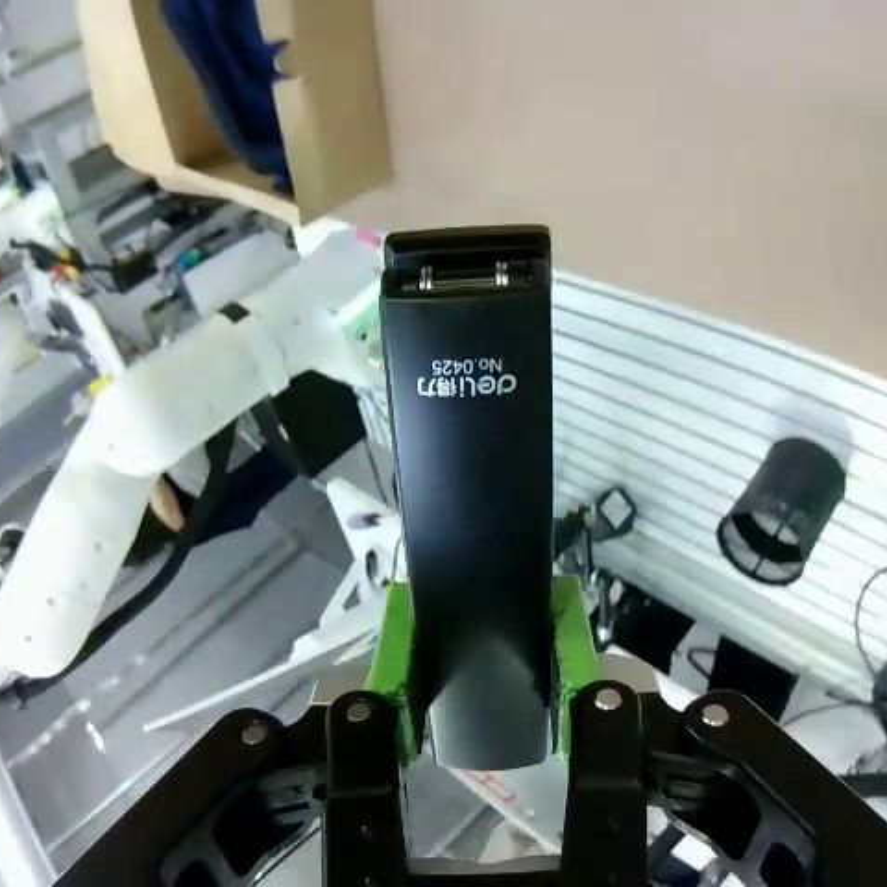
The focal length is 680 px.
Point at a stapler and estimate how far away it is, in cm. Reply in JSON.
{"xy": [464, 464], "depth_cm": 11.3}
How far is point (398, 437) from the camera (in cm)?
11.2
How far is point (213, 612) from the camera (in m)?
3.648
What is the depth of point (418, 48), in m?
0.368
